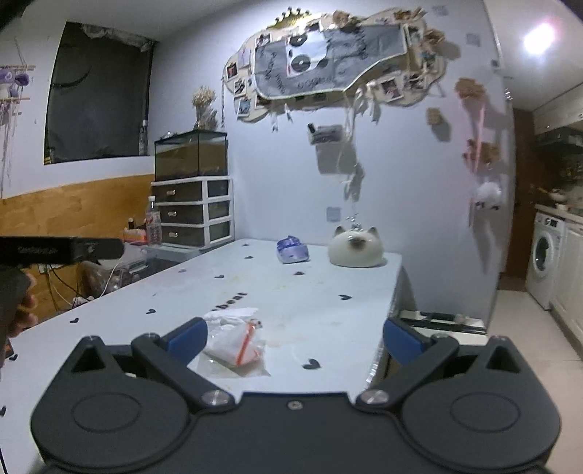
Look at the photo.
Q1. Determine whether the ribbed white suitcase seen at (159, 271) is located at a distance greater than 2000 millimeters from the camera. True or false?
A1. There isn't a ribbed white suitcase in this view.

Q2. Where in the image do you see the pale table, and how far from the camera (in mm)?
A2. (320, 291), 670 millimeters

